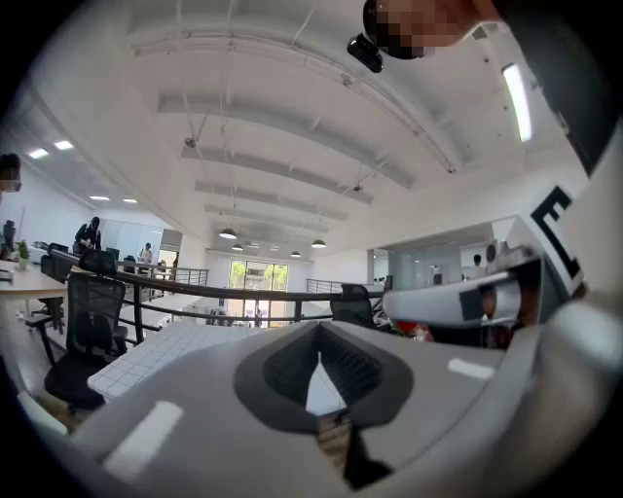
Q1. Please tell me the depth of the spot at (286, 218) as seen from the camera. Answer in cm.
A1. about 590.2 cm

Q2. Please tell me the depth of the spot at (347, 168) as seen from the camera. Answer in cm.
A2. about 326.4 cm

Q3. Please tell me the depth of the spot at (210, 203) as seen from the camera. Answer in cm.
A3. about 467.8 cm

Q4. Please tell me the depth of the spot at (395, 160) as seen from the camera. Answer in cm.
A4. about 270.0 cm

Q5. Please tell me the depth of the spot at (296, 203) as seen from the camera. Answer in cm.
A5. about 495.7 cm

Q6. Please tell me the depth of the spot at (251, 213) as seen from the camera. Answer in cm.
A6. about 547.3 cm

